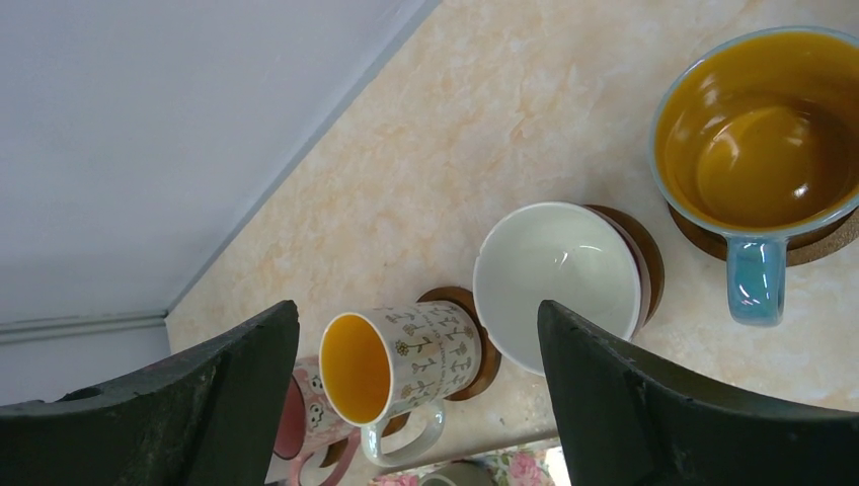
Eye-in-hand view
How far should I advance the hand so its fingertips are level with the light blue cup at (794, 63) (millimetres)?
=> Around 108 millimetres to go.
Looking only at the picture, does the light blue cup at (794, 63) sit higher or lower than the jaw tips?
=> The light blue cup at (794, 63) is higher in the picture.
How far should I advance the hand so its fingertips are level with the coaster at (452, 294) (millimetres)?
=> Around 159 millimetres to go.
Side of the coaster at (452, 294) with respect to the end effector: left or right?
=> Pretty sure it's right.
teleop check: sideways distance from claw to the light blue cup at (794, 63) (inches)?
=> It's 6.6 inches right.
